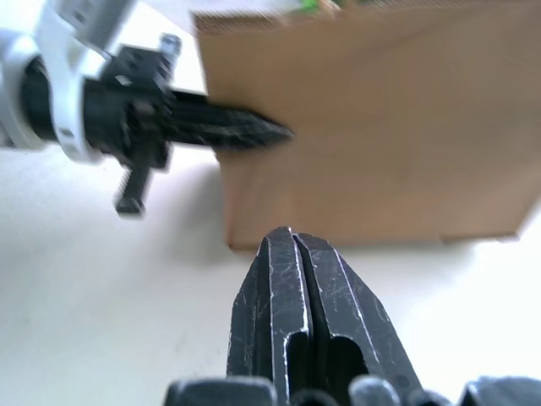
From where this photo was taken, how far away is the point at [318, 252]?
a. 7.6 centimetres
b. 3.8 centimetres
a

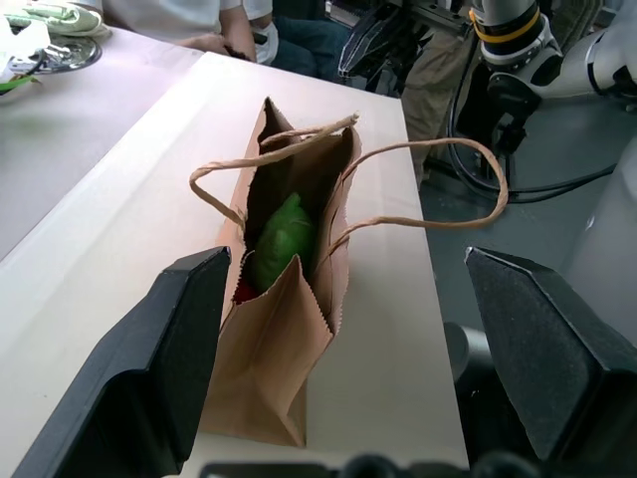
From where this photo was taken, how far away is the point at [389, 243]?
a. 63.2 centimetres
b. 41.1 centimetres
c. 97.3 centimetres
b

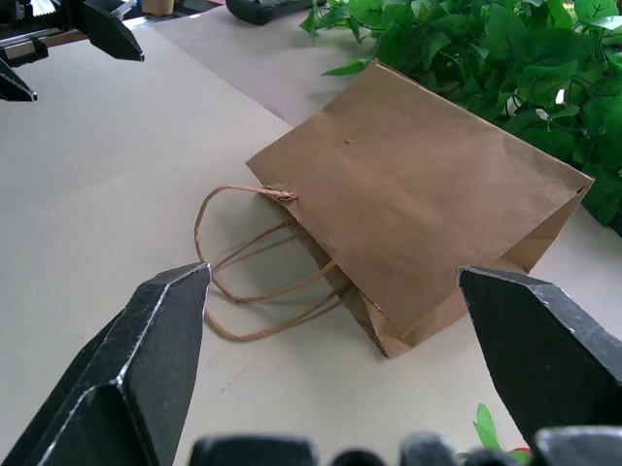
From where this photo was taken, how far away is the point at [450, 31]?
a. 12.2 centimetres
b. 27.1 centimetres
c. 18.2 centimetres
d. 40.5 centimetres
d

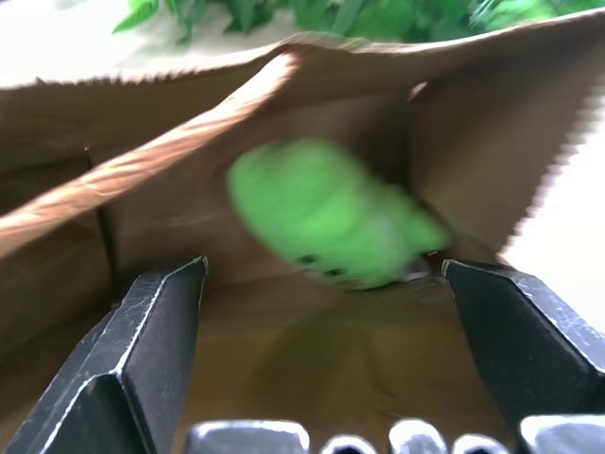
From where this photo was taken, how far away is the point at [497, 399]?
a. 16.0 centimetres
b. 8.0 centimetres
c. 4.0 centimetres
b

